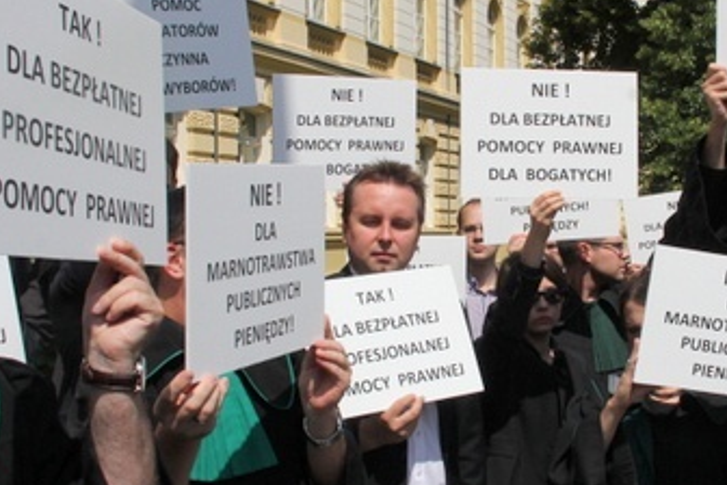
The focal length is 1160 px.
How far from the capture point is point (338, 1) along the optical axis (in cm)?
2281

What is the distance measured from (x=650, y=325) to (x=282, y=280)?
121 centimetres

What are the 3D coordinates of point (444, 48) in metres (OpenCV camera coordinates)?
(1.97, -4.68, 28.10)

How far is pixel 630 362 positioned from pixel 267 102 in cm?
1748

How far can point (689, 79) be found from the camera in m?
16.9

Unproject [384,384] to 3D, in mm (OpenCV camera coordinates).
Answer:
(54, 369, 3018)

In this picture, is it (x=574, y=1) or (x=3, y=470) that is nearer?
(x=3, y=470)

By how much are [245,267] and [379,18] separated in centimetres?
2317

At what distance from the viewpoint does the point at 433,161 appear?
91.7 ft

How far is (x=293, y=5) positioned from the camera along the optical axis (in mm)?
20956

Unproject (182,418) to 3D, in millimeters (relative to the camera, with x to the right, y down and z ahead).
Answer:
(-323, 318, 2124)

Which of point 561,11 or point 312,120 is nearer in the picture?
point 312,120

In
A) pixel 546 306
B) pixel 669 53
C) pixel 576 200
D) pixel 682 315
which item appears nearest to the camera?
pixel 682 315

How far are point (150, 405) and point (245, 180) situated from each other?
49 cm

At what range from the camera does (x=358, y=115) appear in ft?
16.9

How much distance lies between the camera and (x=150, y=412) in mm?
2270

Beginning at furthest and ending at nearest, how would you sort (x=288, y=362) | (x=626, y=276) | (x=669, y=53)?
(x=669, y=53) > (x=626, y=276) > (x=288, y=362)

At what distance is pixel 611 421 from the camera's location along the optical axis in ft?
10.9

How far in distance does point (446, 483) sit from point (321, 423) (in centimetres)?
94

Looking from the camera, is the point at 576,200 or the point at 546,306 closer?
the point at 546,306

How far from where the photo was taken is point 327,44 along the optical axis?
22.3 m

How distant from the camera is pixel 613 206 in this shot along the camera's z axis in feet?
16.2

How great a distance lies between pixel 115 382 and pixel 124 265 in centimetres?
20
